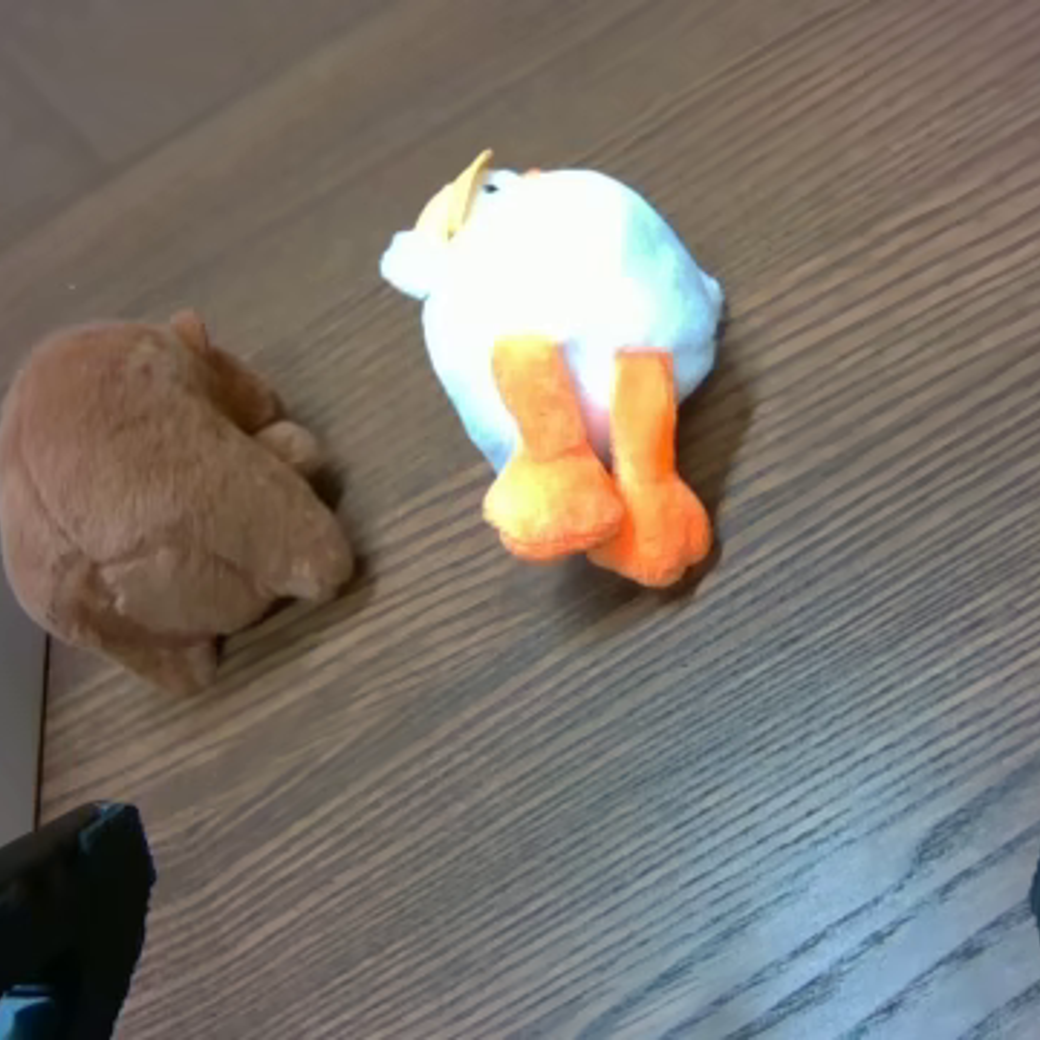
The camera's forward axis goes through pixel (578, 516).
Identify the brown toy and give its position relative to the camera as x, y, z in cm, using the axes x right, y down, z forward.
[-10.7, 0.1, 24.2]

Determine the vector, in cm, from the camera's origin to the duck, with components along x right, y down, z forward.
[-0.5, -5.6, 22.7]

